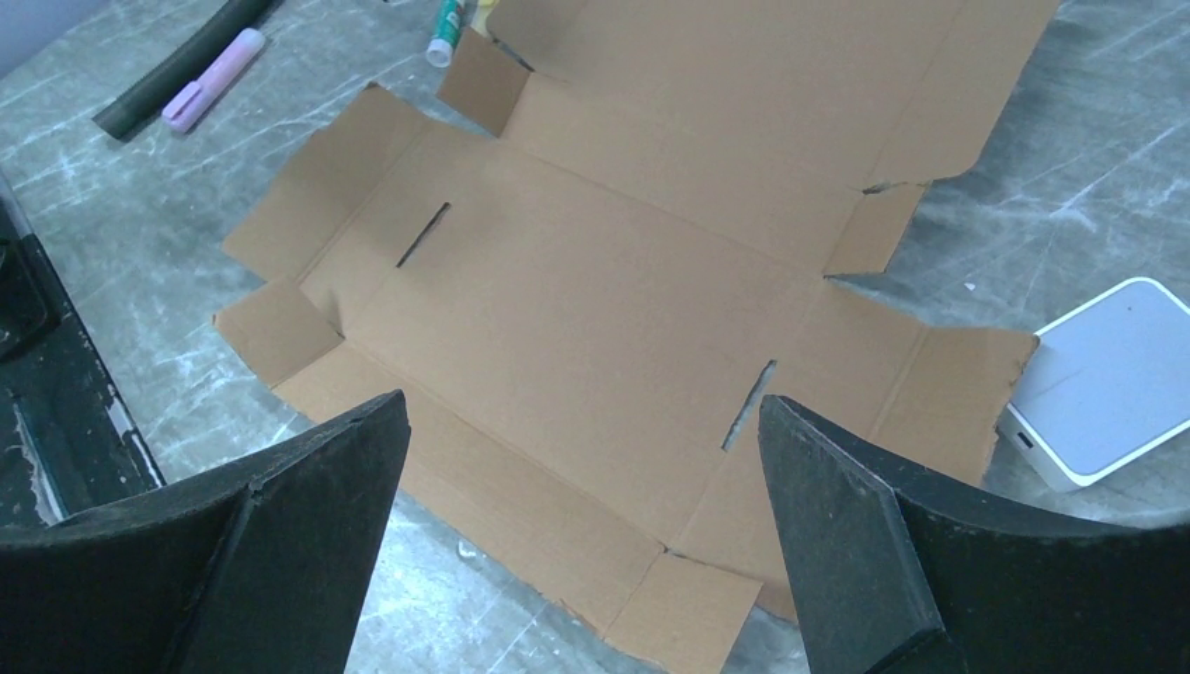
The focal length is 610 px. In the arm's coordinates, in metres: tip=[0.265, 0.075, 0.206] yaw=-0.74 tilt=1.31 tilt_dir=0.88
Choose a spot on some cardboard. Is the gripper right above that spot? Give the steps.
Cardboard: at (733, 134)
Spot straight below the gripper: (666, 522)
Error right in the image ≈ 0.055 m
Error up in the image ≈ 0.247 m
Image right, in the arm's axes = (cos(yaw), sin(yaw)) = (cos(-0.74), sin(-0.74)) = (0.738, -0.674)
Image up, in the arm's axes = (-sin(yaw), cos(yaw)) = (0.674, 0.738)
Move = error right × image right + error up × image up = 0.055 × (0.738, -0.674) + 0.247 × (0.674, 0.738) = (0.207, 0.145) m
New position = tip + move = (0.265, 0.075) + (0.207, 0.145) = (0.472, 0.220) m
Length of the move = √(0.207² + 0.145²) = 0.253 m
Lined up (within 0.02 m)? 0.253 ≥ 0.02, so no
